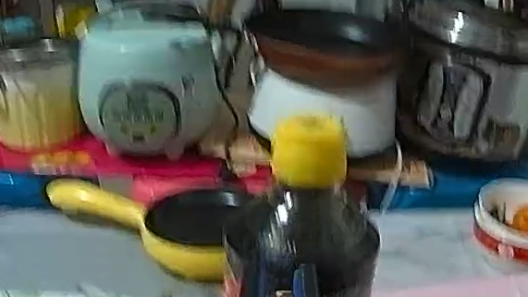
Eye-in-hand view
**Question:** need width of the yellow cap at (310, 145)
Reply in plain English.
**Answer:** Maybe 1.3 inches.

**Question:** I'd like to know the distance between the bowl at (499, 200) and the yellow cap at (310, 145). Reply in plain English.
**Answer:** About 18.8 inches.

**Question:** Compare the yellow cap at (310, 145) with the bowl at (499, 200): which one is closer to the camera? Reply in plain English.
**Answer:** Going with the yellow cap.

